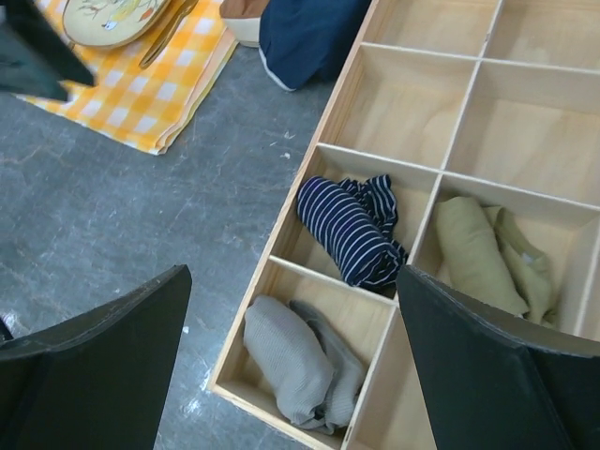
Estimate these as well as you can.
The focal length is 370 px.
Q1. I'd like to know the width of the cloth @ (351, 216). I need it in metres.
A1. 0.070 m

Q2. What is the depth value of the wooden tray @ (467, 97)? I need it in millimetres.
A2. 297 mm

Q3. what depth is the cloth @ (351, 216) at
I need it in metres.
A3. 0.278 m

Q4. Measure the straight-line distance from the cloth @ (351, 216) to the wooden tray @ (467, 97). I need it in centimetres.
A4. 13.9 cm

